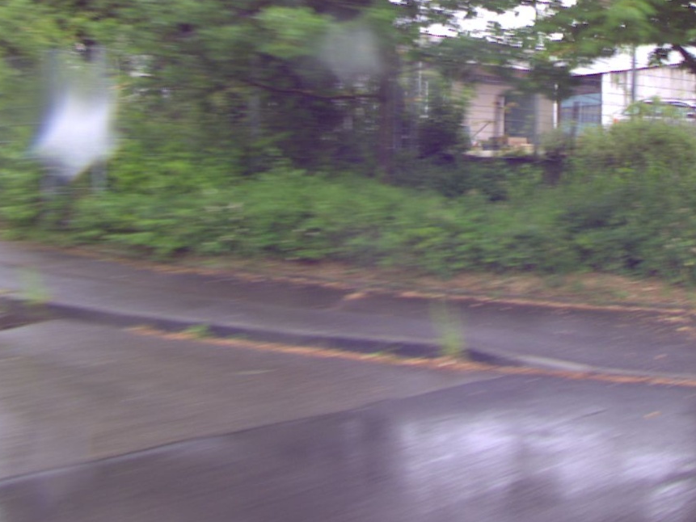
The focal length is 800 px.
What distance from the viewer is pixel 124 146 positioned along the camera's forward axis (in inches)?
386

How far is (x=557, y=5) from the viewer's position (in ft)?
27.1

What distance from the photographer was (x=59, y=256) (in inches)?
361

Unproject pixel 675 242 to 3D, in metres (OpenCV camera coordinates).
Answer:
(3.31, -0.17, 7.79)

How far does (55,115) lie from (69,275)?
8.71 feet

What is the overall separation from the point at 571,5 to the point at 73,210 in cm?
615

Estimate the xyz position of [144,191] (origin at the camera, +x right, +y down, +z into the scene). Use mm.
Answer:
(-2419, -827, 10044)

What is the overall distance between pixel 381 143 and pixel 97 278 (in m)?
4.23

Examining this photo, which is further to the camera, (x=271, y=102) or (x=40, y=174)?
(x=271, y=102)

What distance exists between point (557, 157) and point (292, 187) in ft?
20.5

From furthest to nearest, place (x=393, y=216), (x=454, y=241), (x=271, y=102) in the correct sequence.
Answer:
(x=271, y=102), (x=393, y=216), (x=454, y=241)

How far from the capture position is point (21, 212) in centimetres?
1009

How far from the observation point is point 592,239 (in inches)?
330

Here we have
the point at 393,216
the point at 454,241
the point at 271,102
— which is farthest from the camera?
the point at 271,102

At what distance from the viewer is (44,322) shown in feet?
22.8

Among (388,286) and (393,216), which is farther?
(393,216)

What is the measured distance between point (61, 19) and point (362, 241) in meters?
8.09

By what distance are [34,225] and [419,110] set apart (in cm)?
553

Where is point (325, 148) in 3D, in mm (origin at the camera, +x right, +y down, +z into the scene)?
(-301, -1523, 11333)

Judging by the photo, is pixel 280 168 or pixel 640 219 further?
pixel 280 168

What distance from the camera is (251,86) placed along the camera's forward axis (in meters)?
10.6

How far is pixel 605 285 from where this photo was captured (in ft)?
26.1

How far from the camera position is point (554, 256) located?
817 cm
